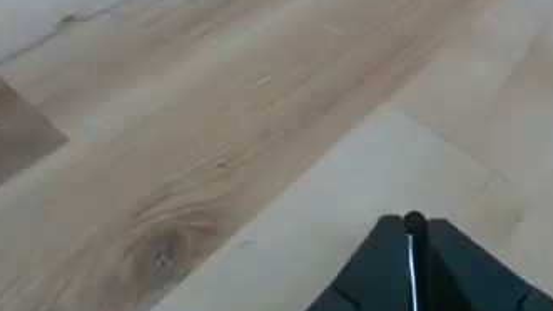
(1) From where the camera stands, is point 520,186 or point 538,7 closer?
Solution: point 520,186
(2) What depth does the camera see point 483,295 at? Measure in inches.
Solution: 2.7
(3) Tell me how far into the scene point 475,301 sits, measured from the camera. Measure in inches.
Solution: 2.7
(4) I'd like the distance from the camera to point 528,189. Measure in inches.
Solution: 5.4
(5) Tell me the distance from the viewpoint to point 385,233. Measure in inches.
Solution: 3.8
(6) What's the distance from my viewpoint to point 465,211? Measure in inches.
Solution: 5.3
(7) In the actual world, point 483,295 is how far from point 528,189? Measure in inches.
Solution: 3.1
